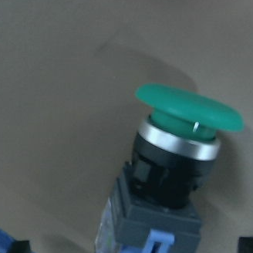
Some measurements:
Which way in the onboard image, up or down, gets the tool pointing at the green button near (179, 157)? up
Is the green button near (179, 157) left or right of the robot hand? right
